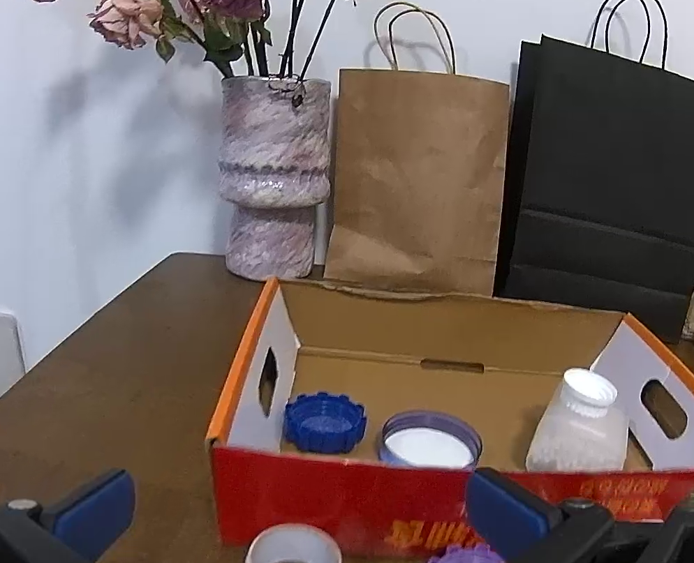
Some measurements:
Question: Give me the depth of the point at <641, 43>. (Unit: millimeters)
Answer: Roughly 584 millimeters.

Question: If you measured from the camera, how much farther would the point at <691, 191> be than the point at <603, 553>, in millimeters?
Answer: Roughly 449 millimeters.

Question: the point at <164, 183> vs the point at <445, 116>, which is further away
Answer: The point at <164, 183>.

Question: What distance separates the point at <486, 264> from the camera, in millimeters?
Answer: Roughly 624 millimeters.

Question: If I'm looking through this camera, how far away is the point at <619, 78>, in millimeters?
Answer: Roughly 511 millimeters.

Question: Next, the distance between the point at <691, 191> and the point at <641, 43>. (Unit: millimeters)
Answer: Roughly 224 millimeters.

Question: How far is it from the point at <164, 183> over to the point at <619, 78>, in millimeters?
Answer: Roughly 620 millimeters.

